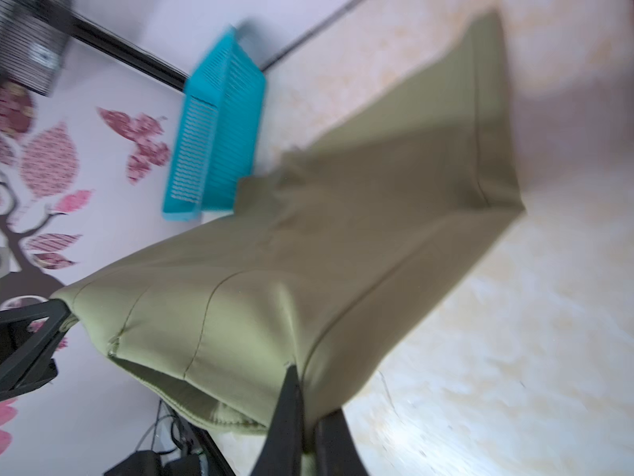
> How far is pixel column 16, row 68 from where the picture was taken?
roughly 49.0 cm
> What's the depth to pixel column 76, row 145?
roughly 57.7 cm
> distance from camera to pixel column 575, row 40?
roughly 20.9 cm
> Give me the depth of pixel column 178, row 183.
roughly 64.6 cm
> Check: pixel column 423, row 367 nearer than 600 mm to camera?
yes
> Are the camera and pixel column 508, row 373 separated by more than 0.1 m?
yes
